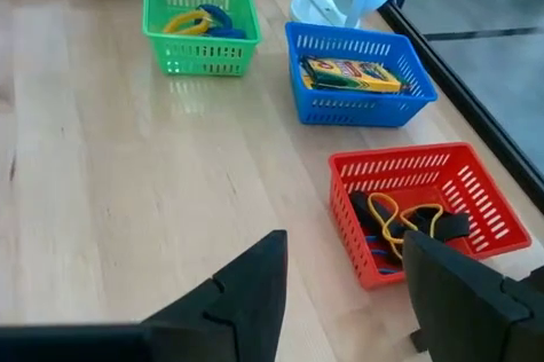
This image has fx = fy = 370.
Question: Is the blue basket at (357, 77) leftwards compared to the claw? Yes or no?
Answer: No.

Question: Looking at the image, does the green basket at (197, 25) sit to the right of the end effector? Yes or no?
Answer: No.

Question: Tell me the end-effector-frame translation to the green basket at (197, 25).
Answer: Left: 15.0 centimetres, up: 7.6 centimetres and forward: 37.6 centimetres.

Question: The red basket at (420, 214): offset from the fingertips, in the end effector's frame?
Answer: Right: 8.6 centimetres, down: 9.3 centimetres and forward: 21.7 centimetres.

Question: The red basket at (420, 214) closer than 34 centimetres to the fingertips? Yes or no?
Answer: Yes.

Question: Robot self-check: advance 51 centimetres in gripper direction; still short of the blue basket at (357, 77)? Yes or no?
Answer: No.

